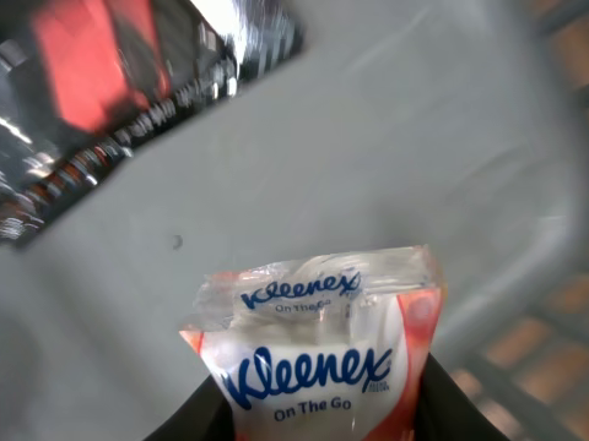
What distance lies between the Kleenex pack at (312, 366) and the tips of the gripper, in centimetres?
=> 3.2 centimetres.
